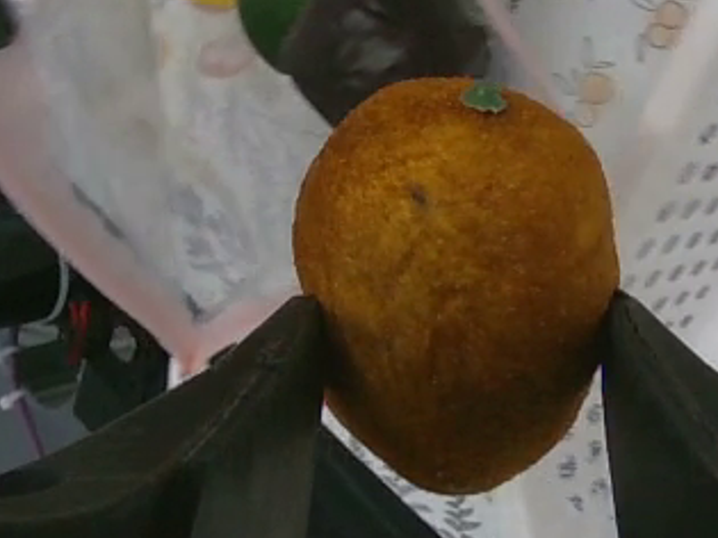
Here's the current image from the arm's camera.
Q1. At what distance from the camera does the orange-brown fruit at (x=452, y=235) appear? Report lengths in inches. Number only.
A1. 5.0

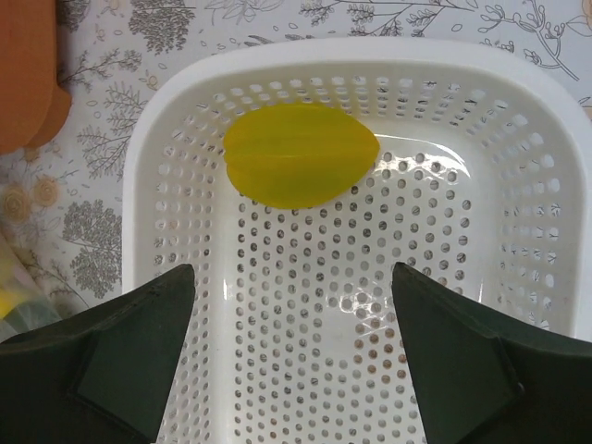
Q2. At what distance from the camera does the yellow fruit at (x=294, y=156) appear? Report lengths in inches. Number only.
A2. 8.3

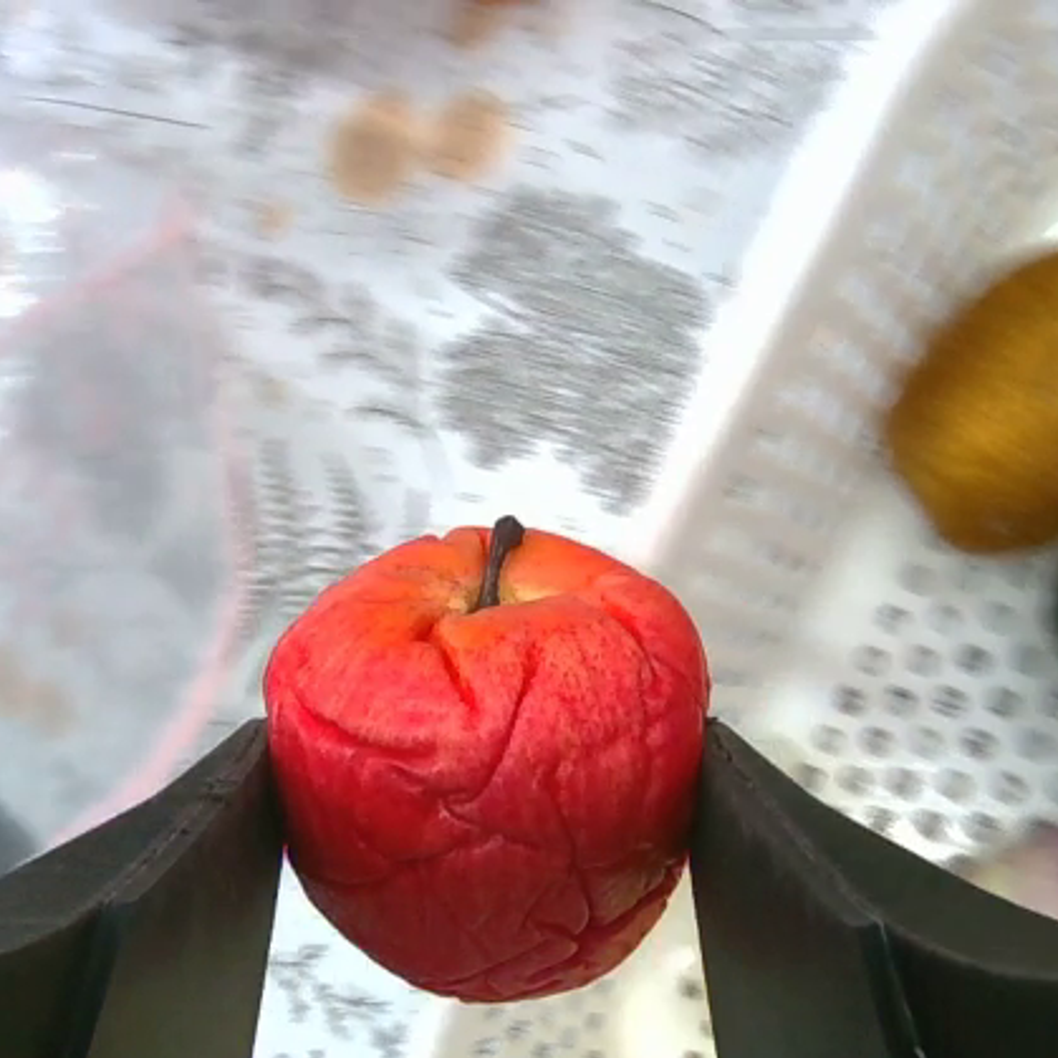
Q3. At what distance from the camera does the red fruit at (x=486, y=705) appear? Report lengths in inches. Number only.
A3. 4.6

